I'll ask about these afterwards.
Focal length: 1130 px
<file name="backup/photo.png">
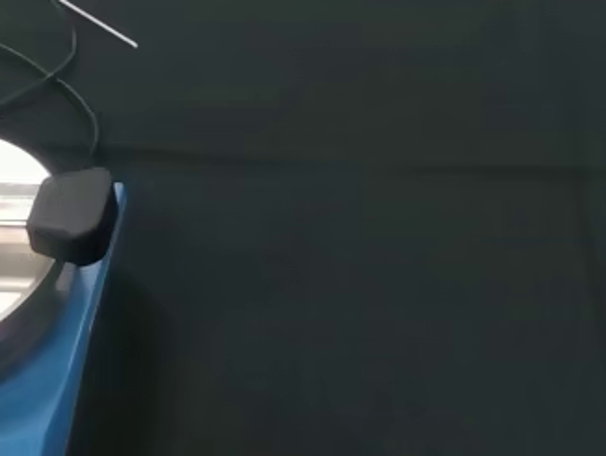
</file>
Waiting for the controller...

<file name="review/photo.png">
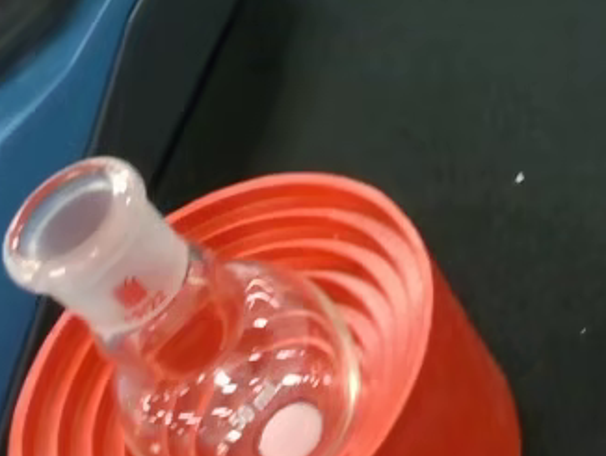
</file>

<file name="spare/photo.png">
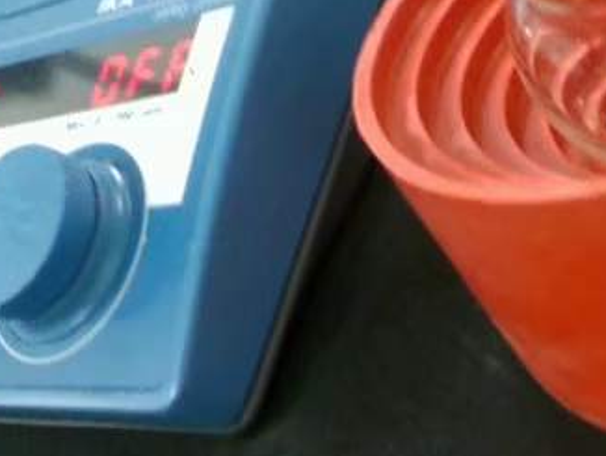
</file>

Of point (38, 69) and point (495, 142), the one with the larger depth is point (38, 69).
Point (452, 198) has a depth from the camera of 0.141 m.
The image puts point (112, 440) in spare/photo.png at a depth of 0.222 m.
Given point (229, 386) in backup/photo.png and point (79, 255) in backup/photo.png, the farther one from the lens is point (229, 386) in backup/photo.png.
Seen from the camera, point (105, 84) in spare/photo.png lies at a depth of 0.222 m.
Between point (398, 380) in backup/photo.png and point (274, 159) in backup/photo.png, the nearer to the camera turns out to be point (398, 380) in backup/photo.png.
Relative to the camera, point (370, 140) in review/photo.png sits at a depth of 0.326 m.
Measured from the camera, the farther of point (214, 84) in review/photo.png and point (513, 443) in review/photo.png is point (214, 84) in review/photo.png.
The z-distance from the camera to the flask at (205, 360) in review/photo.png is 0.213 m.
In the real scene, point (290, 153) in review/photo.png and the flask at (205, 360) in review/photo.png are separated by 0.135 m, point to point.
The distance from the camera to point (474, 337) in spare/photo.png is 0.188 m.
